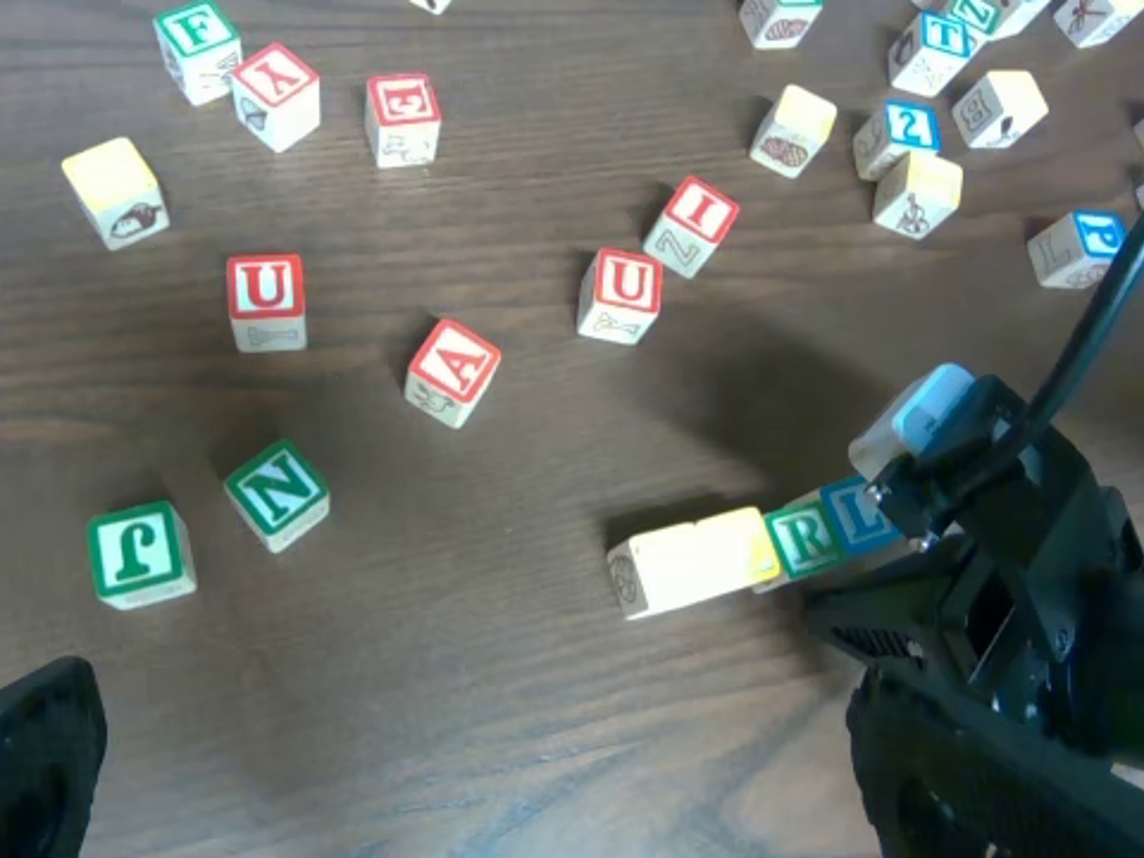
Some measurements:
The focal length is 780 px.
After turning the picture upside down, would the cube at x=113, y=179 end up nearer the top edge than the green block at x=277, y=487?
no
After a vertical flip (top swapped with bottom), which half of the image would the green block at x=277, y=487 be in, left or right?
left
